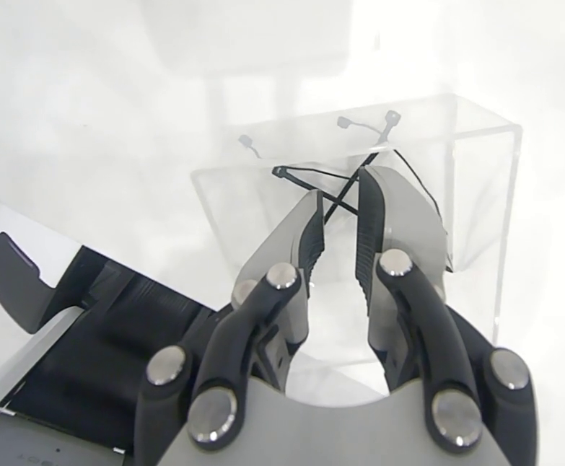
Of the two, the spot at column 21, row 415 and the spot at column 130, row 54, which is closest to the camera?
The spot at column 130, row 54.

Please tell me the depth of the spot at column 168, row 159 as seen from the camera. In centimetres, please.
Approx. 14.2 cm.

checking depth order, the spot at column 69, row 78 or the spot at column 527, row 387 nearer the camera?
The spot at column 527, row 387.

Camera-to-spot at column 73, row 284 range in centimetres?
Approx. 68.0 cm.

